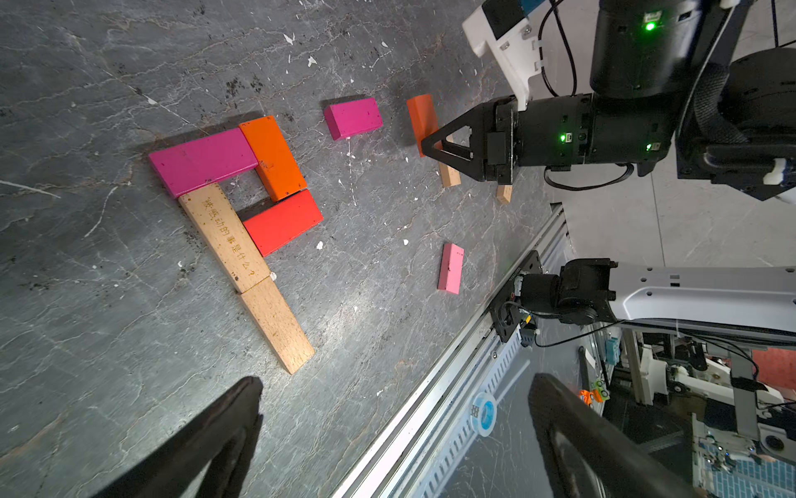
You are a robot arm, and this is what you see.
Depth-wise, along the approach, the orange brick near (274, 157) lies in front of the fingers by 0.164 m.
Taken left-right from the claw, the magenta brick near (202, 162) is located 0.133 m to the left.
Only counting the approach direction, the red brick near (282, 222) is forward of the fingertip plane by 0.142 m.
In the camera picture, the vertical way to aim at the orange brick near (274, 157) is up.
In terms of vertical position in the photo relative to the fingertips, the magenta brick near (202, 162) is further up.
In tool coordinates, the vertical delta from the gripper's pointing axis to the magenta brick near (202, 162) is 0.045 m up.
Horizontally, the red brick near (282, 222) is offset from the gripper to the left.
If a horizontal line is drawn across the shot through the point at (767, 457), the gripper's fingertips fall above it.
